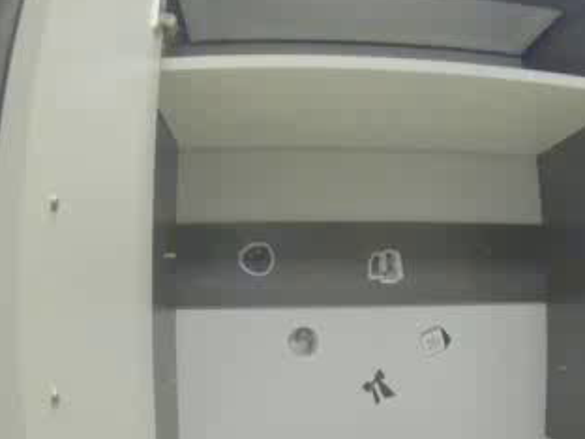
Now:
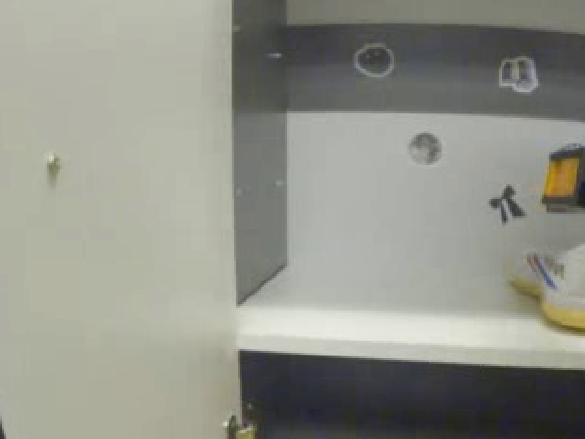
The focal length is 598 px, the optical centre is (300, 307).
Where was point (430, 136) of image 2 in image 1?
[307, 329]
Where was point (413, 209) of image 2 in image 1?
[295, 397]
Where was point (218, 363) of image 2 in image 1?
out of view
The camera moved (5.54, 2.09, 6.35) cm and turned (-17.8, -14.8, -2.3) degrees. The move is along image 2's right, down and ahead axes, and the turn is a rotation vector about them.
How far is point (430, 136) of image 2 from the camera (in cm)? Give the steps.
Same point in image 1: (307, 329)
Lens distortion: too large to triangulate
Depth by eye ≈ 64.5 cm
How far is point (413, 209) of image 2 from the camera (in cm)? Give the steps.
Same point in image 1: (295, 397)
Lens distortion: too large to triangulate
Depth by eye ≈ 67.4 cm
